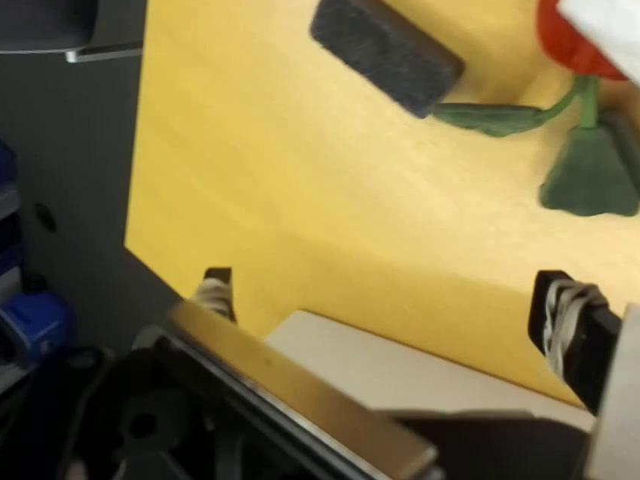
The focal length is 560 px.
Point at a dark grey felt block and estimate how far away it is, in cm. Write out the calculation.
Position in the image: (402, 60)
Edge pixels: (361, 74), (404, 17)
Span in the image = √((404 − 361)² + (74 − 17)²) = 71 px
Real span ≈ 5.4 cm
Depth = focal length × real span / span in the image = 560 × 5.4 / 71 = 42.6 cm
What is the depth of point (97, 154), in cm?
291.3
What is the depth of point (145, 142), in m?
0.76
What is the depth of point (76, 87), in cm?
271.1
